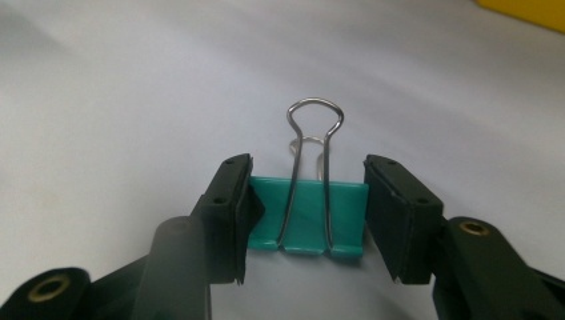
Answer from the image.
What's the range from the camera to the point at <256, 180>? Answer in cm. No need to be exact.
9
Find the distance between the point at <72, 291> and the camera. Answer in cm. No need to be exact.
5
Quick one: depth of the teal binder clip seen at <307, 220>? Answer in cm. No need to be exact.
9
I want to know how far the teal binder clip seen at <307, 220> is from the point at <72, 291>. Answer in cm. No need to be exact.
6
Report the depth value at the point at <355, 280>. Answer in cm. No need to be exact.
10
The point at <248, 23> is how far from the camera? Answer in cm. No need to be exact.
18
